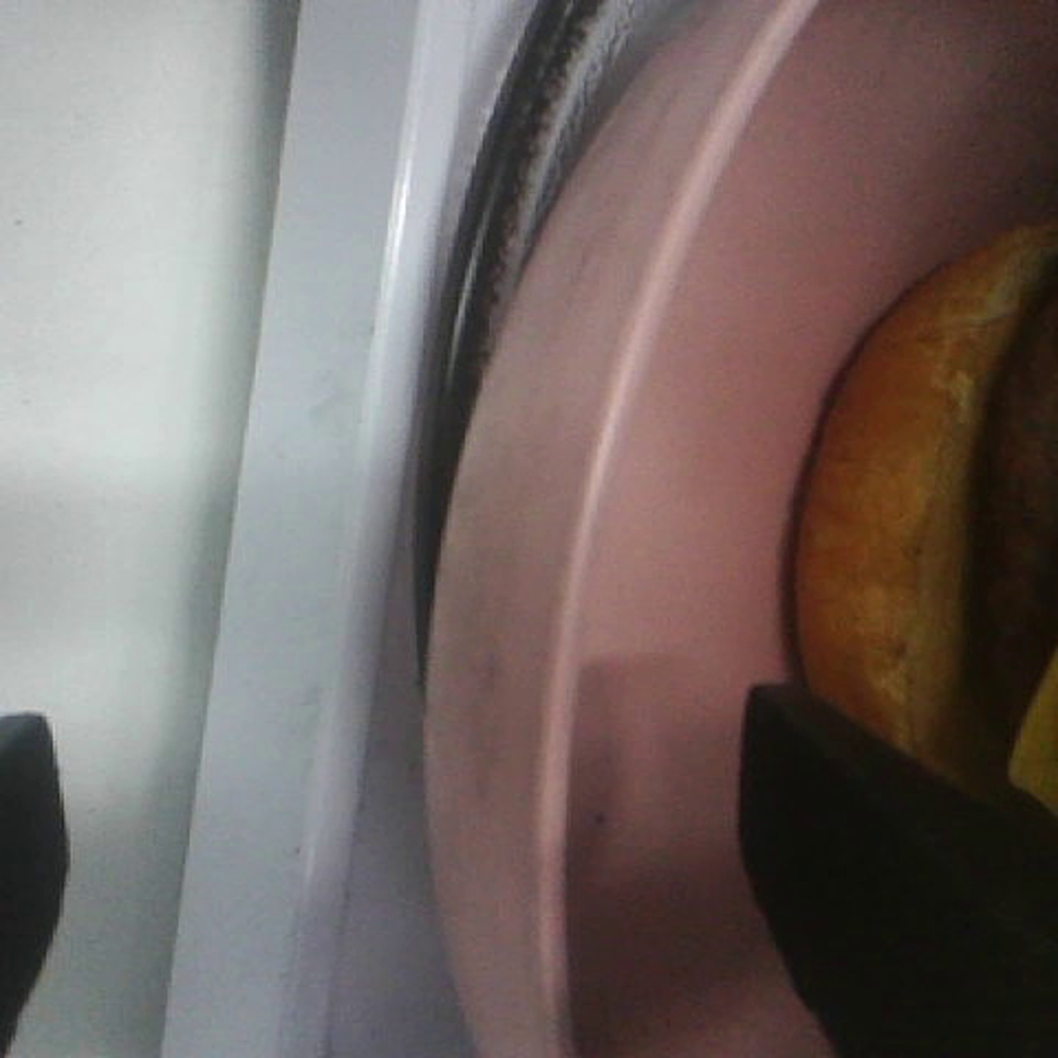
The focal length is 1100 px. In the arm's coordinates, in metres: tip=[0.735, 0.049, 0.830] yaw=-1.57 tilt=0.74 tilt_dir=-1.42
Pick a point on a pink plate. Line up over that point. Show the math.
Pink plate: at (801, 153)
Spot straight below the gripper: (392, 776)
Gap right in the picture: about 0.081 m
Gap up in the picture: about 0.067 m
Picture right, in the arm's axes = (cos(yaw), sin(yaw)) = (cos(-1.57), sin(-1.57)) = (0.001, -1.000)
Picture up, in the arm's axes = (-sin(yaw), cos(yaw)) = (1.000, 0.001)
Move = gap right * picture right + gap up * picture up = 0.081 * (0.001, -1.000) + 0.067 * (1.000, 0.001) = (0.067, -0.081) m
Goal = tip + move = (0.735, 0.049) + (0.067, -0.081) = (0.802, -0.032) m
Distance to move = sqrt(0.067^2 + (-0.081)^2) = 0.105 m
Lined up to begin with (within 0.02 m)? 0.105 >= 0.02, so no
